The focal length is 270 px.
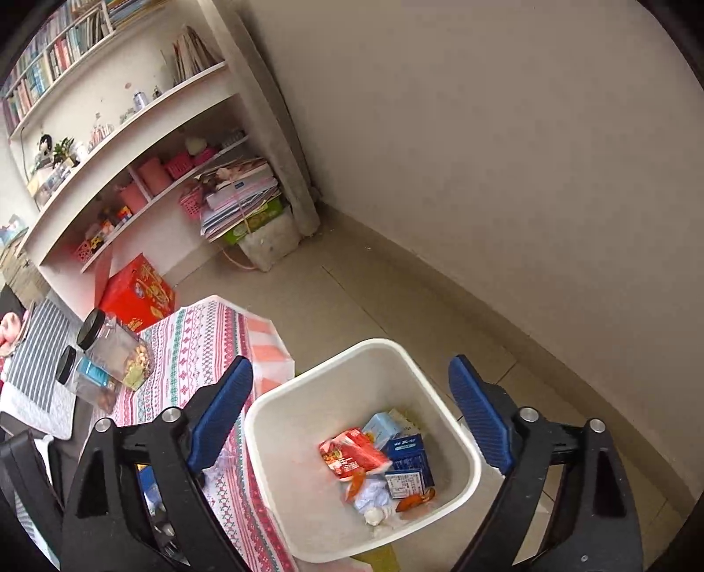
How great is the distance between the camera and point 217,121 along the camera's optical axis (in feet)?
2.835

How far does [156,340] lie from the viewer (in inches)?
18.88

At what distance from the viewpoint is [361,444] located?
1.211 feet

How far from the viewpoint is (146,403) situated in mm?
366

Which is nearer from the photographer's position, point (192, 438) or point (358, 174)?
point (192, 438)

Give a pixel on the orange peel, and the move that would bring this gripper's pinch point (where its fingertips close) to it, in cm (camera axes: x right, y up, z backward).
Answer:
[416, 500], offset (10.0, -30.7, -20.0)

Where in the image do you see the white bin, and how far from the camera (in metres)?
[337,411], 0.381 metres

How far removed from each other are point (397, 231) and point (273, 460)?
1.900ft

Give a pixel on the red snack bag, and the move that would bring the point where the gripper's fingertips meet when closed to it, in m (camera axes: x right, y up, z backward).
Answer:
(352, 453), offset (-0.003, -0.216, -0.230)

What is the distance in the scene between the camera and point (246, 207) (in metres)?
0.851

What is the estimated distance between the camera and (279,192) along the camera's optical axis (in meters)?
0.884

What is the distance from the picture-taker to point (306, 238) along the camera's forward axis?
1032 millimetres

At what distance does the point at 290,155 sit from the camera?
809 mm

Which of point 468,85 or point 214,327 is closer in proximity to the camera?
point 468,85

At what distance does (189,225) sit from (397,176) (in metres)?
1.066

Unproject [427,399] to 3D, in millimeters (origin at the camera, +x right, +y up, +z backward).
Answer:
(80, -122, -271)

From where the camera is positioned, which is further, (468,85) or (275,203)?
(275,203)

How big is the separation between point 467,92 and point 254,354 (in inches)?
20.50

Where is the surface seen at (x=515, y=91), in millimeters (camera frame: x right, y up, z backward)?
(187, 226, -209)

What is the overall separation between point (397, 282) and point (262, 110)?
67.8 centimetres
